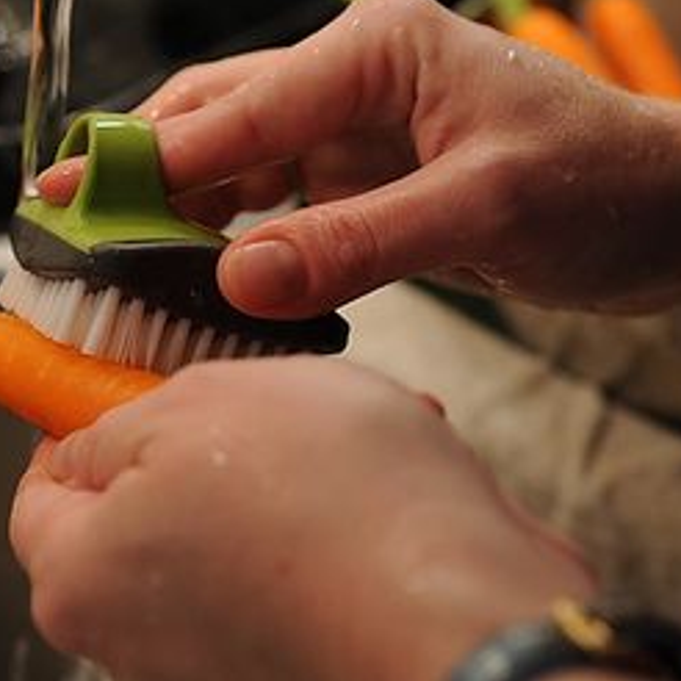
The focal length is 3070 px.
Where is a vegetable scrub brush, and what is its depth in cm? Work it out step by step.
Pixel: (134, 267)
Edges: (26, 197), (325, 352)
Apparent size = sqrt((325 - 26)^2 + (352 - 197)^2) = 337 px
Actual size ≈ 7.8 cm
Distance from the camera = focal length * actual size / apparent size = 3070 * 7.8 / 337 = 71.1 cm
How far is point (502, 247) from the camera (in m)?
0.741
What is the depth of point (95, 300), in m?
0.710
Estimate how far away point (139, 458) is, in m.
0.645
